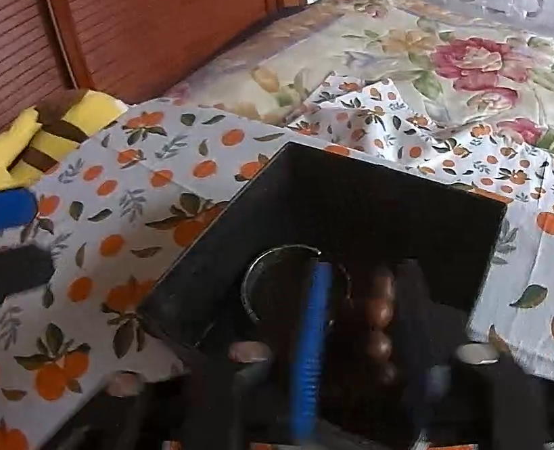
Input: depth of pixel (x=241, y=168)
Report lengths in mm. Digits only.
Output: 319
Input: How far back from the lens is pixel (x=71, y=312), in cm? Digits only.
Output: 25.1
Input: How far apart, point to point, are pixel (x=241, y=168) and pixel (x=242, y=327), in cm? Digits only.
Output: 14.3
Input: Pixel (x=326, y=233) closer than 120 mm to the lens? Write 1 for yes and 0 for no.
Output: 0
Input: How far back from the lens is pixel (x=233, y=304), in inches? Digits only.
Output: 8.7
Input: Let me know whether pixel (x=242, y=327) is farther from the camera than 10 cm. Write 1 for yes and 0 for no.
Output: 1
